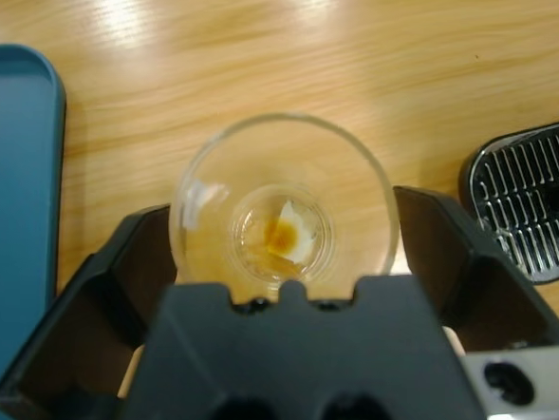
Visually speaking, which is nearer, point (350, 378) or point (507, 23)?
point (350, 378)

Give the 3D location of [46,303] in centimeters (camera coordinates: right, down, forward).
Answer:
(-12.4, 5.0, 14.9)

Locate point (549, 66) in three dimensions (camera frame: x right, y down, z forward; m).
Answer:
(0.191, -0.102, 0.194)

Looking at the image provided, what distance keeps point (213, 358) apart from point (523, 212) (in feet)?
0.597

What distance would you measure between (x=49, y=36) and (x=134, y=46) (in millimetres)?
56

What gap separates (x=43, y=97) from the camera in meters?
0.174

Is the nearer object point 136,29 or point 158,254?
point 158,254

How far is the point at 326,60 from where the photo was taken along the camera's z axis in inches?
7.37

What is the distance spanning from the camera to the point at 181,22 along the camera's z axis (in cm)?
18.8

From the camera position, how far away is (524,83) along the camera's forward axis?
7.50 inches

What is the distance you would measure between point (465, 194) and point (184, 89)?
0.178 meters

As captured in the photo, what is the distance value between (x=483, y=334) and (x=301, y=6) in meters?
0.210

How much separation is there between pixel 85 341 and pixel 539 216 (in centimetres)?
21.1

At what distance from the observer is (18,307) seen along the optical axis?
6.10 inches

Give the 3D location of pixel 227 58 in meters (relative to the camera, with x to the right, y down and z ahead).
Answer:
(-0.033, -0.096, 0.185)

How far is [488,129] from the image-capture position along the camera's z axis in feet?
0.604

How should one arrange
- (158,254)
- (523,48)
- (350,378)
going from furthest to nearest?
(523,48), (158,254), (350,378)

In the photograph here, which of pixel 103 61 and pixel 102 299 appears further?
pixel 103 61

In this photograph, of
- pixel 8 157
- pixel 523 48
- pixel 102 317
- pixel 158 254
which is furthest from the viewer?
pixel 523 48

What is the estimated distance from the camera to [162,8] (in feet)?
0.619

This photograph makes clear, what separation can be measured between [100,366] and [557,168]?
23.0cm

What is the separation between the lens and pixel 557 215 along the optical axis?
0.152m

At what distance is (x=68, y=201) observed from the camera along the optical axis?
0.167 meters
